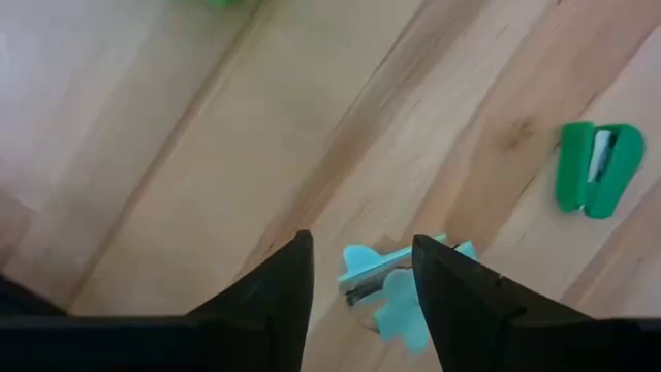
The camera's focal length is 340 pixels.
**Give the depth of the spot at <637, 171> relative to the camera.
1) 99mm
2) 158mm**
2

**Does the teal staple remover seen at <398, 295> sit beyond the 90mm mark from the camera?
1) Yes
2) No**
1

**What's the camera's distance to the spot at <266, 274>?
1) 76mm
2) 43mm**
1

**Tell me the distance from the camera to the spot at <418, 34>.
1) 256mm
2) 448mm
3) 146mm
4) 785mm**
3

**What is the depth value of the spot at <463, 71>?
1) 635mm
2) 241mm
3) 149mm
4) 391mm**
3

